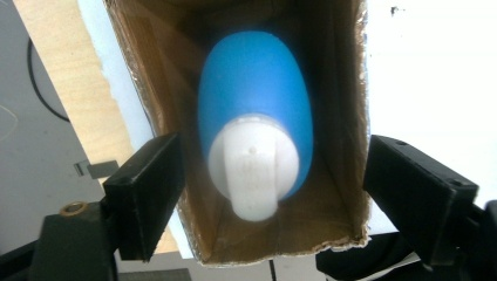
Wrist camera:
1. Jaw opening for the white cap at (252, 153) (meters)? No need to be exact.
Approximately 0.03 m
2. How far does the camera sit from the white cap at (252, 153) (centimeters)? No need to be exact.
Approximately 8 cm
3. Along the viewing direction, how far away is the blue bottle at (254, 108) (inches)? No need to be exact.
Approximately 4 in
